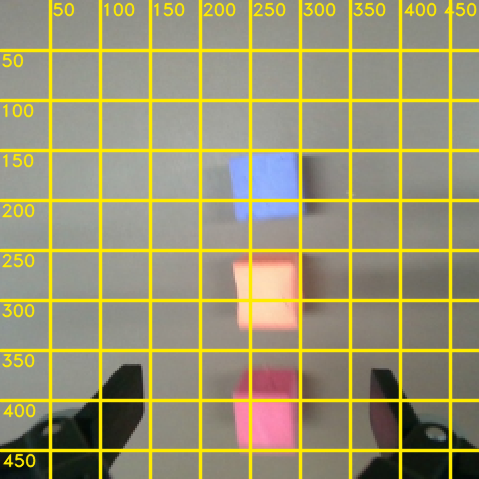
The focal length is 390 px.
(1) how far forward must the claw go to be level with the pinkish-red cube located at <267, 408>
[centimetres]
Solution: Approx. 21.5 centimeters.
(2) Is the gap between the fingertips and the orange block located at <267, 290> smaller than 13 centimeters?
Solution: No.
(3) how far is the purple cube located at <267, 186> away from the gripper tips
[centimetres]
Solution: approx 22.1 centimeters
